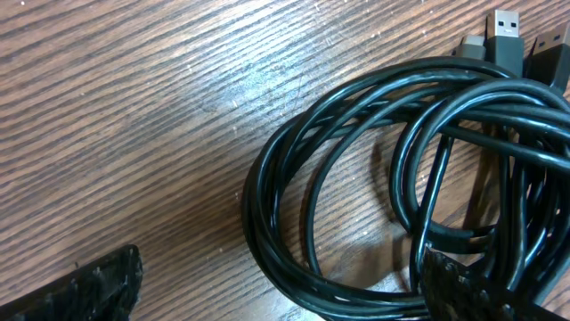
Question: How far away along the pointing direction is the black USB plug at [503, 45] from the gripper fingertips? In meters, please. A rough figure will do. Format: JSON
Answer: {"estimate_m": 0.06}

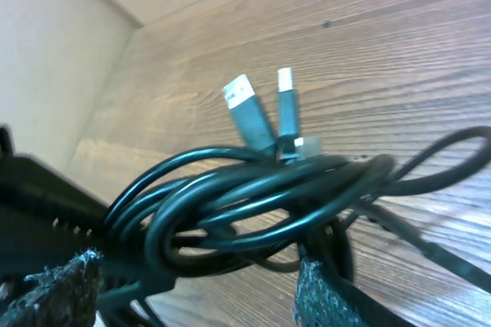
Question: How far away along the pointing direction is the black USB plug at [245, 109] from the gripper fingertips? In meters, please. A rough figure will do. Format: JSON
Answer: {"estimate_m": 0.06}

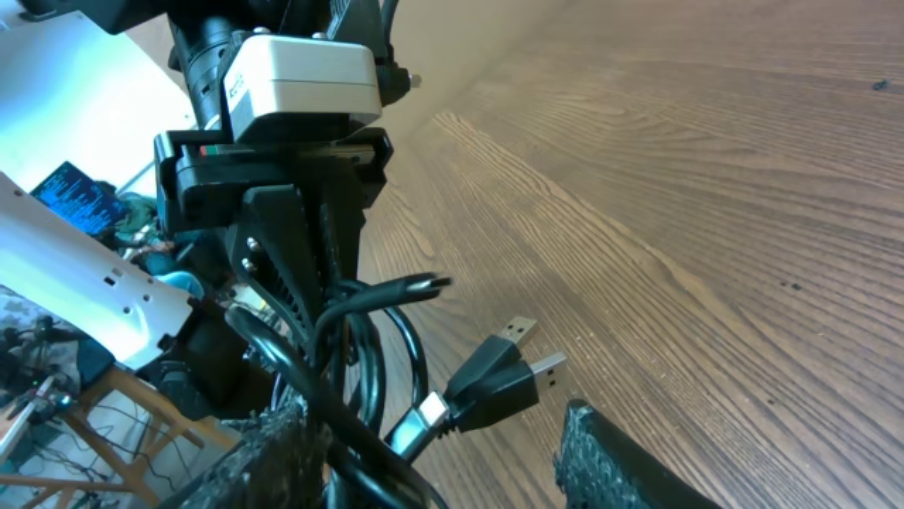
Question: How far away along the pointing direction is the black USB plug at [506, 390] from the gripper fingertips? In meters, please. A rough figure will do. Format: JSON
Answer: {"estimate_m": 0.04}

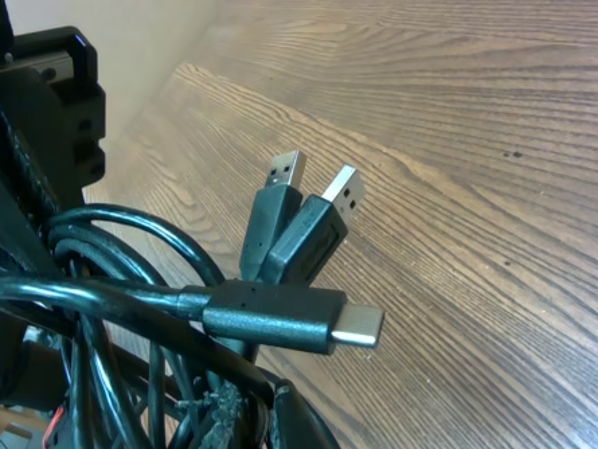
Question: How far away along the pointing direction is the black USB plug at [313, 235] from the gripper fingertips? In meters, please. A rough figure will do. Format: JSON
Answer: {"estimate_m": 0.03}

